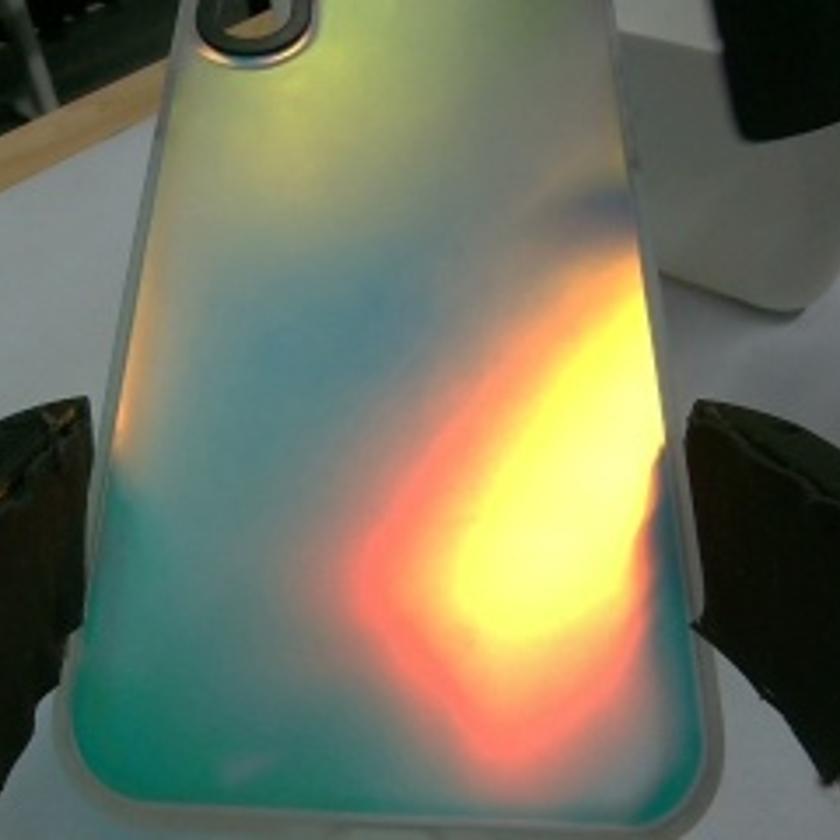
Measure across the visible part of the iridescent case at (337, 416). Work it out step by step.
Real span ≈ 6.6 cm
Opposite edges: (106, 416), (659, 416)
Apparent span = 659 − 106 = 553 px
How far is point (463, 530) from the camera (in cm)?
8.6
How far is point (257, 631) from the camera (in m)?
0.08
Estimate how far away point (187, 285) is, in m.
0.10
